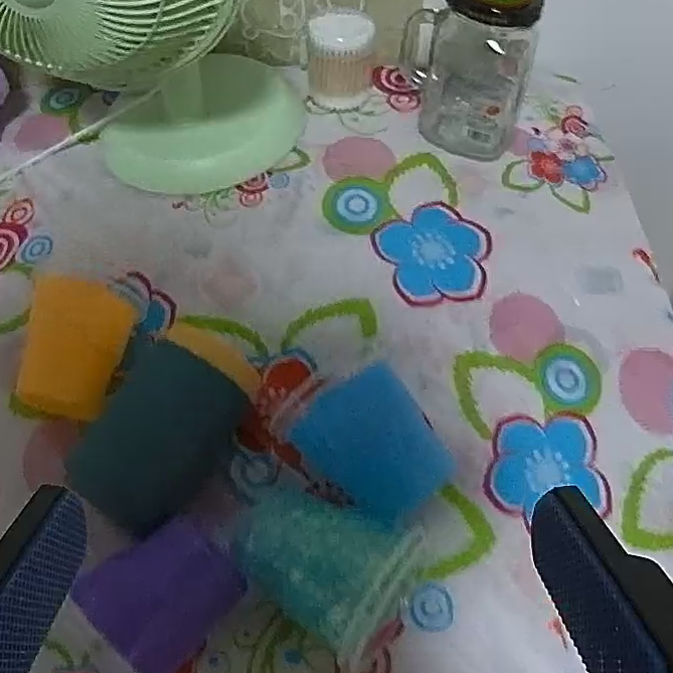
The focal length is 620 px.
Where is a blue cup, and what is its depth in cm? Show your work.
Pixel: (371, 437)
Edge pixels: (326, 387), (418, 510)
Apparent size = sqrt((418 - 326)^2 + (510 - 387)^2) = 154 px
Real size ≈ 7.6 cm
Distance = focal length * real size / apparent size = 620 * 7.6 / 154 = 30.6 cm
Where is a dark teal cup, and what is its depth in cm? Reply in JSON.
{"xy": [156, 432], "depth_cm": 31.0}
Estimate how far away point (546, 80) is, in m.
0.547
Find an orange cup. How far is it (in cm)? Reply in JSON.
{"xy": [71, 347], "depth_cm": 33.9}
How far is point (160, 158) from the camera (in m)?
0.465
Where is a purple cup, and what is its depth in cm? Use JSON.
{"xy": [162, 593], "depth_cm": 25.8}
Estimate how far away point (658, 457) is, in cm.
34.3
